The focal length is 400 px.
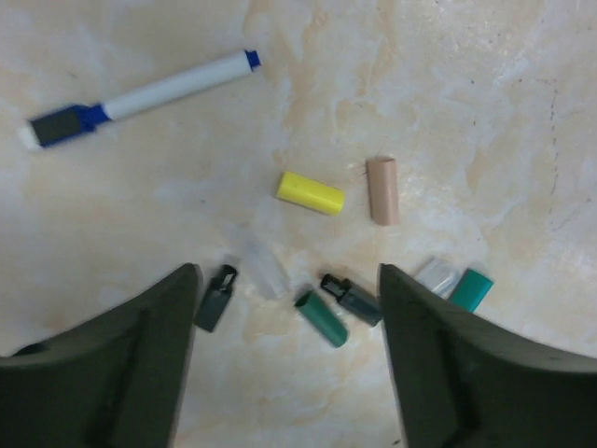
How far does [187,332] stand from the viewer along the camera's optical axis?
128mm

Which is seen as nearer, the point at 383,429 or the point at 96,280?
the point at 96,280

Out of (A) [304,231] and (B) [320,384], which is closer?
(A) [304,231]

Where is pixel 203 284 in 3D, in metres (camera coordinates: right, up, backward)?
(-0.048, -0.030, -0.203)

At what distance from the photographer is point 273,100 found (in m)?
0.184

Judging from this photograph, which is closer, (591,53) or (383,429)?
(591,53)

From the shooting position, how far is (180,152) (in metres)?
0.188

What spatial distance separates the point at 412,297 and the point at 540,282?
0.139 metres

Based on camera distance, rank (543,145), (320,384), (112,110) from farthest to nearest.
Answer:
(320,384), (543,145), (112,110)

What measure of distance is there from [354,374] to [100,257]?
0.146 meters

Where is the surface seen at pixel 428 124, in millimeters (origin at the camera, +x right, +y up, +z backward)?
(61, 47, -190)

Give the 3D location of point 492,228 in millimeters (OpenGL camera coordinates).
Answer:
(97, -2, -203)

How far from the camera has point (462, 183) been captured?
0.197m

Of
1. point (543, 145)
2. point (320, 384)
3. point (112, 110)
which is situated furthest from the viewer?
point (320, 384)

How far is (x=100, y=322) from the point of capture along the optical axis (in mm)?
89

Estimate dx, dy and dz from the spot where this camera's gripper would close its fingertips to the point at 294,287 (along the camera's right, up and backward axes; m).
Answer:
(0.002, -0.013, -0.057)

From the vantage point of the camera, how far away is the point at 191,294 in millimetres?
132

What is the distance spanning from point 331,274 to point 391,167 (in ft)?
0.193

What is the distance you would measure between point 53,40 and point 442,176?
0.189 m

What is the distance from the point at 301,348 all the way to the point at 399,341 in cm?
10.4

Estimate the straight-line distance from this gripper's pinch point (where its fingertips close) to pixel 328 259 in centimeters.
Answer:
5.7

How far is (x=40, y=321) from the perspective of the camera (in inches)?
8.02

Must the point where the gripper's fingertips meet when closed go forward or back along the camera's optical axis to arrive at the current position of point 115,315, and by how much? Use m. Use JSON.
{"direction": "back", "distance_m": 0.056}

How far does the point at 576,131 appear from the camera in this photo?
0.193 meters

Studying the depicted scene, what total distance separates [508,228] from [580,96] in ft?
0.225

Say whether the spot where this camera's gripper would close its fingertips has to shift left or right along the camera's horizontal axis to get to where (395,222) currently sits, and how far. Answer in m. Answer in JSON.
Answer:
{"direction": "right", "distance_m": 0.050}

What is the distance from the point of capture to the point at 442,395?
3.45 inches
